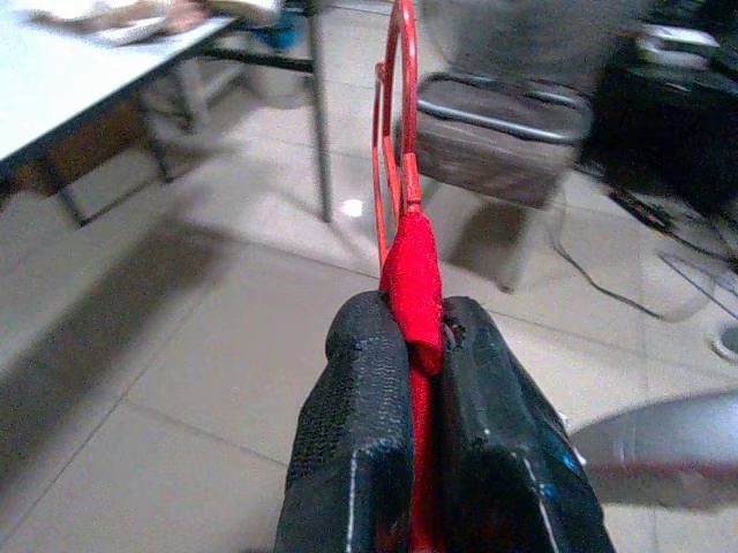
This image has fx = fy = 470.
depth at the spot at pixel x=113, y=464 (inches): 35.5
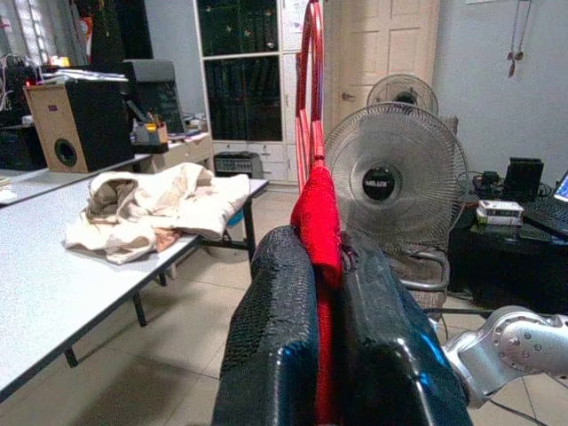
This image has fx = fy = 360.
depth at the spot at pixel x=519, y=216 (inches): 60.1
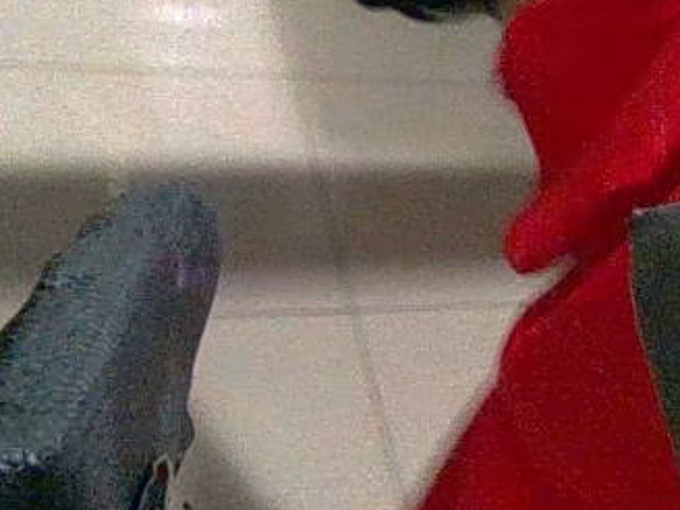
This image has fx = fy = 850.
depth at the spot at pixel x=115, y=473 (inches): 2.7
